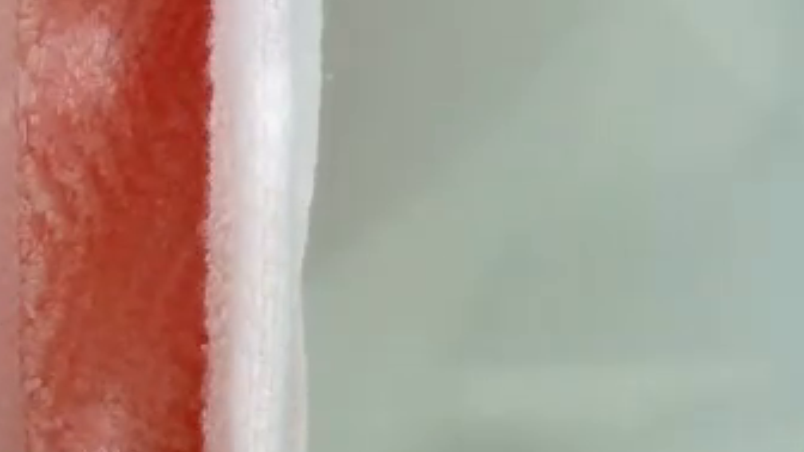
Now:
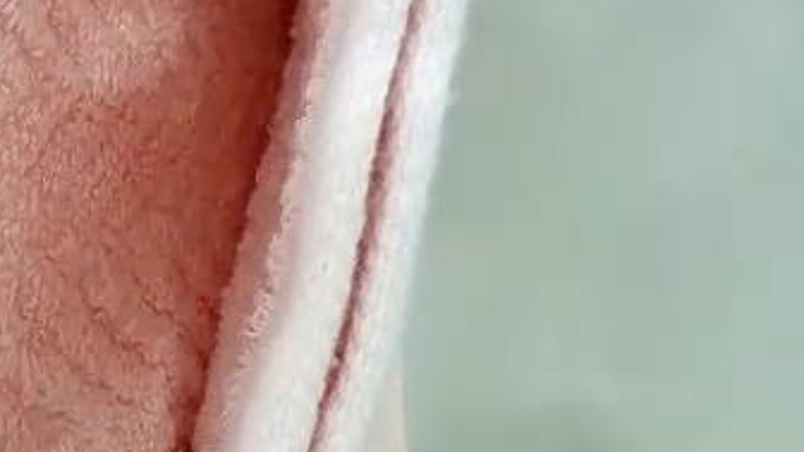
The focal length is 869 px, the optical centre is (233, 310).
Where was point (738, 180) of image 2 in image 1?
[647, 173]
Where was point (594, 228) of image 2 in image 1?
[494, 234]
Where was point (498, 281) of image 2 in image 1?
[396, 295]
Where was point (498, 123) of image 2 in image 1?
[385, 131]
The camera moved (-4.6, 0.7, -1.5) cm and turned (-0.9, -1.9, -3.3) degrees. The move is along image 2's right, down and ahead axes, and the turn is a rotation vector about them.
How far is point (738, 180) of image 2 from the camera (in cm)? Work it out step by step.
Match in image 1: (647, 173)
Lens distortion: too large to triangulate
Depth by eye: about 43.1 cm
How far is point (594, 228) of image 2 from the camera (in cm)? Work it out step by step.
Match in image 1: (494, 234)
Lens distortion: too large to triangulate
Depth by eye: about 45.9 cm
